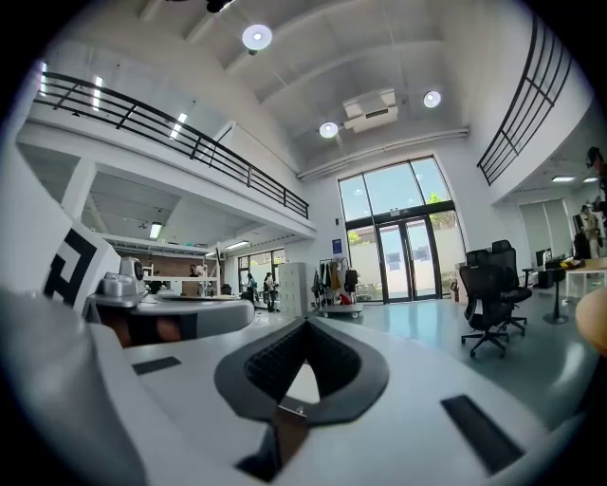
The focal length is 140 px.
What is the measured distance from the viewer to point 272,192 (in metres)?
3.661

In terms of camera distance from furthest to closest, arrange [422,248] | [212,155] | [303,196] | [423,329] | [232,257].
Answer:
[232,257] > [303,196] > [422,248] > [212,155] > [423,329]

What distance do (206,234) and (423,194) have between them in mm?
7162

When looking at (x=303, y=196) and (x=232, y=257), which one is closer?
(x=303, y=196)

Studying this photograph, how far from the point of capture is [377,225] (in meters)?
4.396

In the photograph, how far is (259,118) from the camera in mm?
3485

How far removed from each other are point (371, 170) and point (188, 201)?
5628 millimetres

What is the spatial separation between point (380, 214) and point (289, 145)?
415.3 cm

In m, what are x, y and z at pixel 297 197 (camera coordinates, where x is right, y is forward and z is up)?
(-0.304, 4.682, 1.556)

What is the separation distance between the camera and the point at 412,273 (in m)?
3.706

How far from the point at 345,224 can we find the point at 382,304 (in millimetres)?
2891

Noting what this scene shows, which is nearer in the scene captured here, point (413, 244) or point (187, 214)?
point (187, 214)

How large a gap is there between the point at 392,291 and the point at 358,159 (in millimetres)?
4680

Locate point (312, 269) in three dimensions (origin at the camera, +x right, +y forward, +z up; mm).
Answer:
(214, 4894, -872)

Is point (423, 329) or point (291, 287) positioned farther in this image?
point (291, 287)

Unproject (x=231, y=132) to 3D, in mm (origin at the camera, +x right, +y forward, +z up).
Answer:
(-1909, 2871, 2863)

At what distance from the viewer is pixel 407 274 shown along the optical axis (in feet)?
12.379

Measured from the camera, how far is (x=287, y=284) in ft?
15.896

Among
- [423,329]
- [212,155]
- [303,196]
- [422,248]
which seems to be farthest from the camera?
[303,196]

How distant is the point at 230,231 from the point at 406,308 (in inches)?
218.47

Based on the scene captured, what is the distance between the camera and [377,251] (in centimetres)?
431.3

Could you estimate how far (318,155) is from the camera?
17.366 ft

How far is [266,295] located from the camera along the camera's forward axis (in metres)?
5.204
